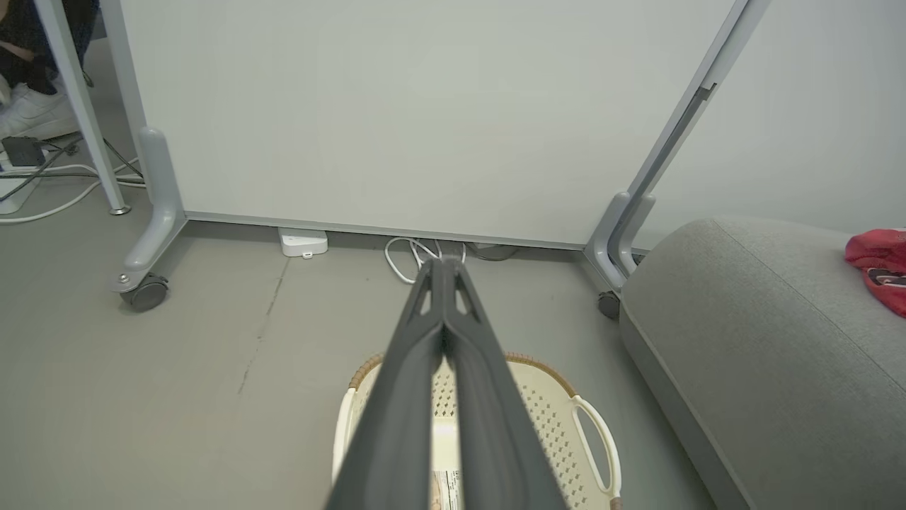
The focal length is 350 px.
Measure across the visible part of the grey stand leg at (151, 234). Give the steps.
True span ≈ 28.1 cm
Opposite edges: (137, 309), (168, 149)
Apparent span = √((168 − 137)² + (309 − 149)²) = 163 px
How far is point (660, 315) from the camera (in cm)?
57.8
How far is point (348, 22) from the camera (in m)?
0.515
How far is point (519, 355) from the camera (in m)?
0.467
